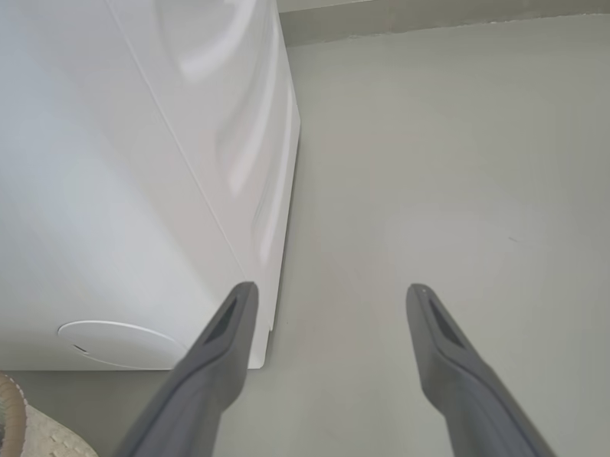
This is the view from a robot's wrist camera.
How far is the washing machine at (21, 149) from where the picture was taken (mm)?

159

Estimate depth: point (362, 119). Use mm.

609

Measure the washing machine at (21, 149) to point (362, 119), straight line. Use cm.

51.8

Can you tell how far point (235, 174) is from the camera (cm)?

31.8

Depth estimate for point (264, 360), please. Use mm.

367

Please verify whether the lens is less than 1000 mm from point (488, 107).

yes

